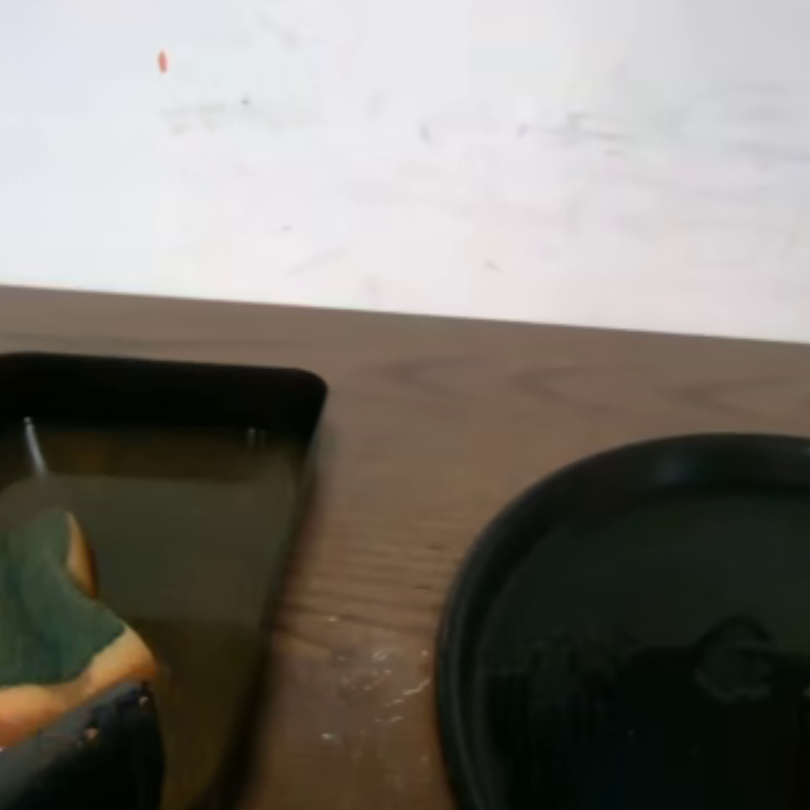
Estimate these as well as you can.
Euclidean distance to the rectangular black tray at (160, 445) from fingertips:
37.1 cm
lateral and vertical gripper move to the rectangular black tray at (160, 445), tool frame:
16.8 cm to the left, then 11.6 cm down
